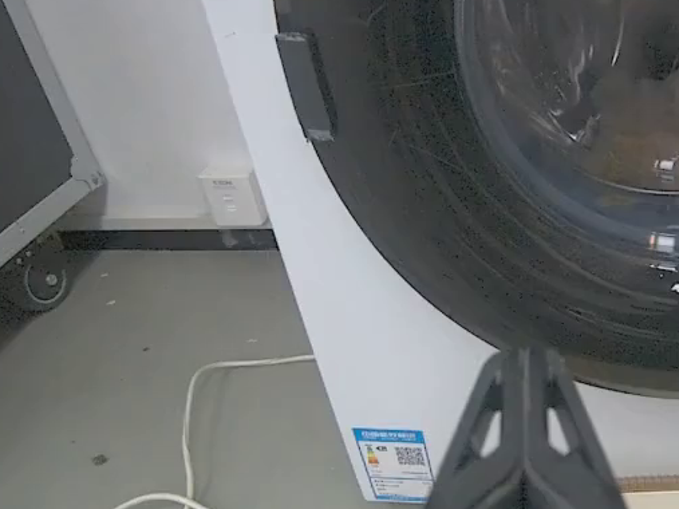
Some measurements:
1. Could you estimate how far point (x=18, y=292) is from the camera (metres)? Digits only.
1.234
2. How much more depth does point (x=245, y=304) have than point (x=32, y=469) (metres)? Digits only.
0.212
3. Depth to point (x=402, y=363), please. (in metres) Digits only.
0.558
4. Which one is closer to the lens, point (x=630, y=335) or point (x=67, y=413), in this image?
point (x=630, y=335)
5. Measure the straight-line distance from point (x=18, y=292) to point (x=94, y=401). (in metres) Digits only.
0.315
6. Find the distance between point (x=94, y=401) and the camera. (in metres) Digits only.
1.011
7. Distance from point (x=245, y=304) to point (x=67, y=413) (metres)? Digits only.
0.286
